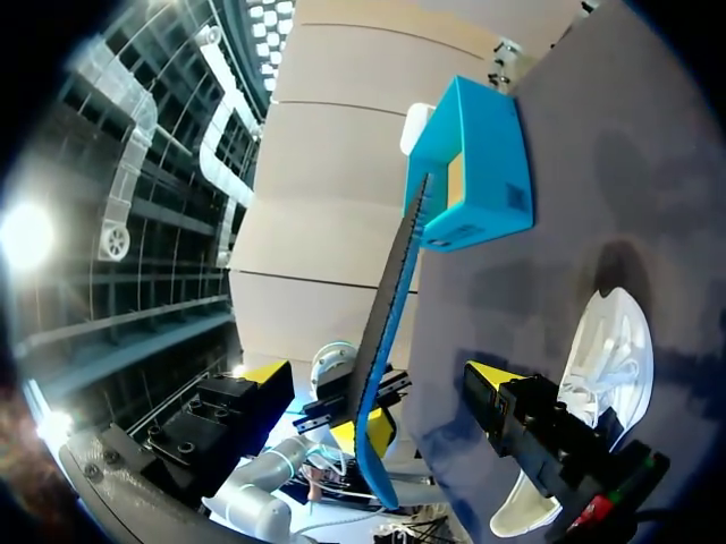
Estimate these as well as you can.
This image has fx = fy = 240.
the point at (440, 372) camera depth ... 61.6 cm.
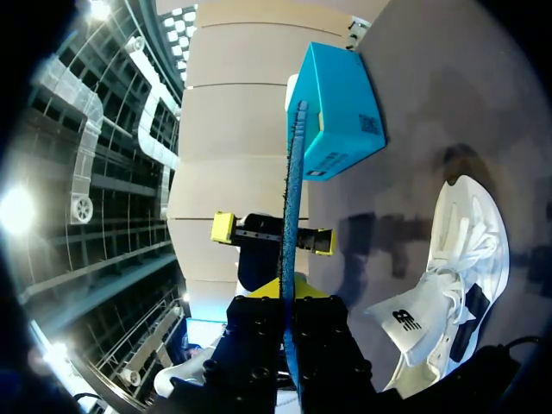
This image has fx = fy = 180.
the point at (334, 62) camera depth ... 30.6 cm.
